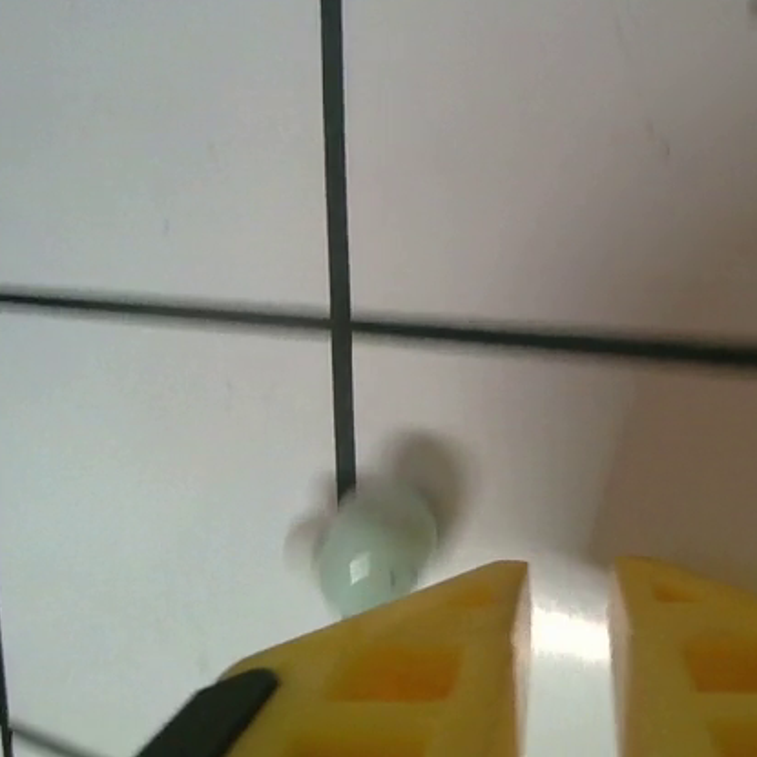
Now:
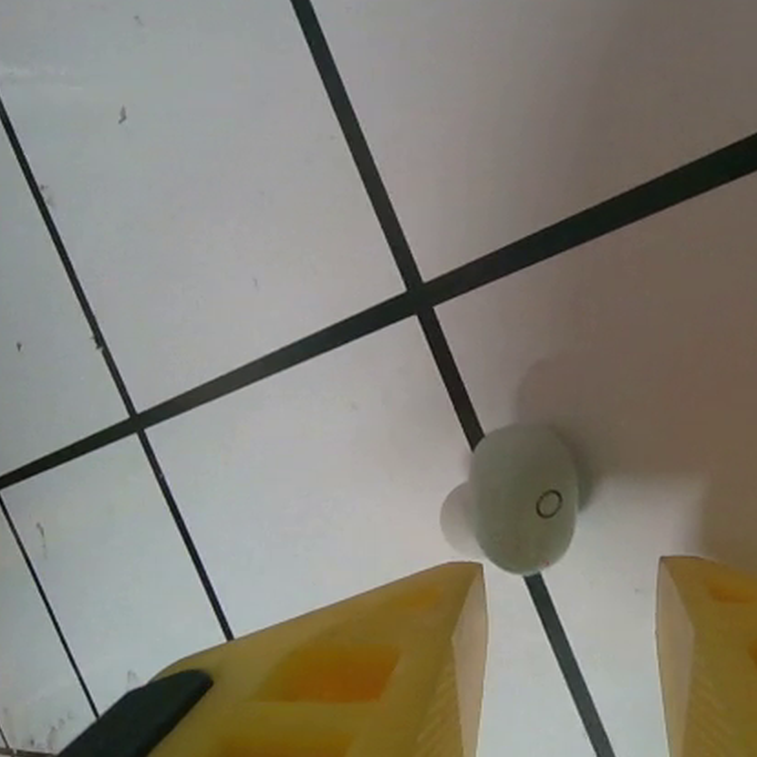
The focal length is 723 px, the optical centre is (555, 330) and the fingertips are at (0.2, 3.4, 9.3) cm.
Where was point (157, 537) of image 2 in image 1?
out of view
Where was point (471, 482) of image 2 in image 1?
[331, 524]
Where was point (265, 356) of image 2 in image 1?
[147, 303]
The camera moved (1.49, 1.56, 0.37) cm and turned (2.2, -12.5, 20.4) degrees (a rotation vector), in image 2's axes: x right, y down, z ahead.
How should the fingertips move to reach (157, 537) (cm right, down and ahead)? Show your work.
Match in image 1: out of view, so can't triangulate
Depth ≈ 17.9 cm
Right of the camera ≈ -10.0 cm
Down from the camera ≈ 5.2 cm
From the fingertips = (right, down, depth) − fingertips = (-10.0, 5.2, 17.9) − (0.2, 3.4, 9.3) = (-10.2, 1.8, 8.6) cm
Between the fingers? no
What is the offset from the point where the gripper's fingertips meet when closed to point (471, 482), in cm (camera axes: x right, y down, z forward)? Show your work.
Match in image 1: (331, 524)
Lens distortion: small
With the camera's turn undone = (331, 524) rotated by (-2.2, 12.5, -20.4) degrees = (574, 585)
Shift in x = 574 − 471 = 103 px
Pixels from centre = 574 − 555 = 19 px
Depth = (focal length × move right − pixels from centre × move ahead) ÷ shift = (723 × 1.49 − 19 × 0.37) ÷ 103 = (1077.27 − 7.03) ÷ 103 = 1070.24 ÷ 103 = 10.4 cm
Right of the camera = (x − centre x) × depth ÷ focal length = (471 − 555) × 10.4 ÷ 723 = -1.2 cm
Down from the camera = (y − centre y) × depth ÷ focal length = (482 − 330) × 10.4 ÷ 723 = 2.2 cm
From the fingertips = (right, down, depth) − fingertips = (-1.2, 2.2, 10.4) − (0.2, 3.4, 9.3) = (-1.4, -1.2, 1.1) cm
Between the fingers? no
